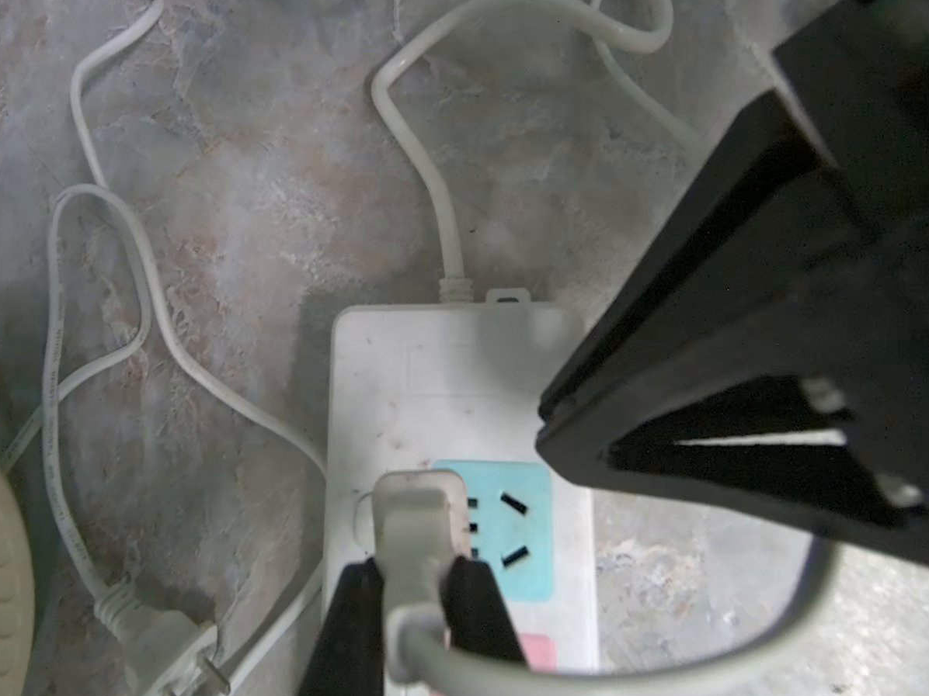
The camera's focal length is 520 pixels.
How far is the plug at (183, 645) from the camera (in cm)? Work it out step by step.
Physical size ~ 3.5 cm
Edges: (126, 668), (216, 632)
Size in the image = sqrt((216 - 126)**2 + (668 - 632)**2) = 97 px
Depth = focal length * physical size / size in the image = 520 * 3.5 / 97 = 18.8 cm
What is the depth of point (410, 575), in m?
0.087
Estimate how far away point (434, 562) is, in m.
0.091
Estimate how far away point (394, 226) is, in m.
0.197
